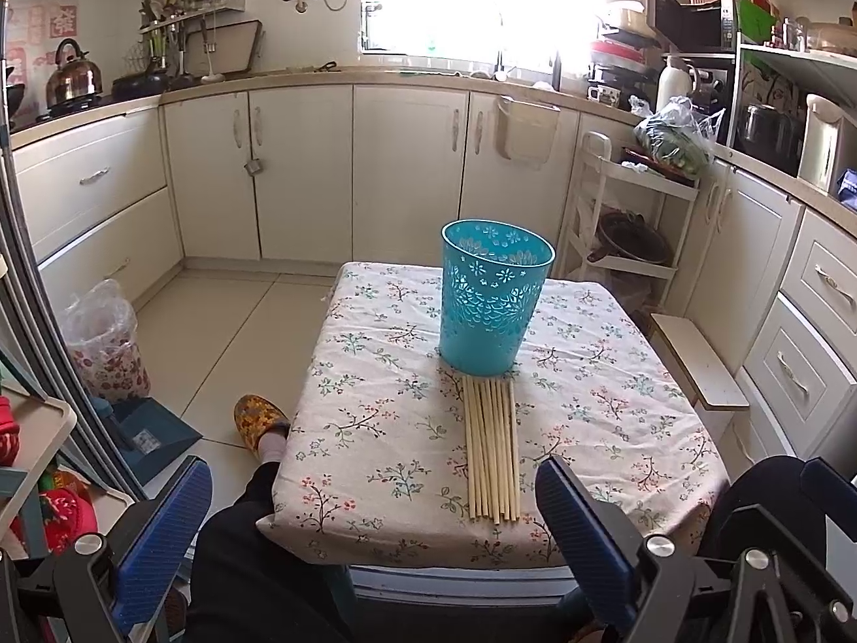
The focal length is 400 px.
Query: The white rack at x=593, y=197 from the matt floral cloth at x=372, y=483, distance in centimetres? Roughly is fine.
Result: 109 cm.
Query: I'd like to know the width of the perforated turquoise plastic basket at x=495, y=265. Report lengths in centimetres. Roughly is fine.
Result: 11 cm.
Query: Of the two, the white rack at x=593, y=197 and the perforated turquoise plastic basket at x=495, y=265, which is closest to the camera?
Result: The perforated turquoise plastic basket.
